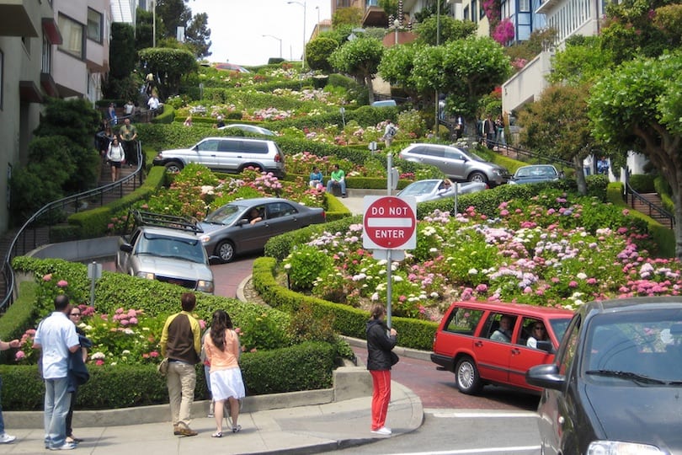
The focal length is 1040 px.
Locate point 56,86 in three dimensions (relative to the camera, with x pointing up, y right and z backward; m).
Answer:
(4.94, -9.96, -36.41)

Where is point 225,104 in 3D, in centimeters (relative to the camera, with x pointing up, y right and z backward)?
(854, -802, -7194)

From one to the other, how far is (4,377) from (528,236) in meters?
15.3

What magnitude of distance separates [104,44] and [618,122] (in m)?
30.4

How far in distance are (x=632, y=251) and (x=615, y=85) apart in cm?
423

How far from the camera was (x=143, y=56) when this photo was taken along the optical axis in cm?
7494

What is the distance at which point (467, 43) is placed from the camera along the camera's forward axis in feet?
166

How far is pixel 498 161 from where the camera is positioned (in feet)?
152

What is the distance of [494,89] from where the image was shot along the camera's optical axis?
58.9 meters

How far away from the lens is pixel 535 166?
36.8 metres

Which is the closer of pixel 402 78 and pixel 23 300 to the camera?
pixel 23 300

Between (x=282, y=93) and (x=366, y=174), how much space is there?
39.0 m

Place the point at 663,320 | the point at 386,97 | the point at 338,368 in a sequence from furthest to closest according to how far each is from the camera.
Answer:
the point at 386,97 → the point at 338,368 → the point at 663,320

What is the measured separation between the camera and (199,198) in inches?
1277

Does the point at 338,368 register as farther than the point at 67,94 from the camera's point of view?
No

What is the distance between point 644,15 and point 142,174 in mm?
16998

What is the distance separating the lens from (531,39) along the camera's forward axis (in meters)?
62.0

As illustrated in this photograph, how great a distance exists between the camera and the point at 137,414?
12.6m

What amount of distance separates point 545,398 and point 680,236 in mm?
17955

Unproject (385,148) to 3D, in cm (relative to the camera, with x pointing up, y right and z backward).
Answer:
(367, 206, -4838)

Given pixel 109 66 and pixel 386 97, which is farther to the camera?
pixel 386 97

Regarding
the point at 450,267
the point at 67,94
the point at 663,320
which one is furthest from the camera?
the point at 67,94

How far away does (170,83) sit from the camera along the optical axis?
257 feet
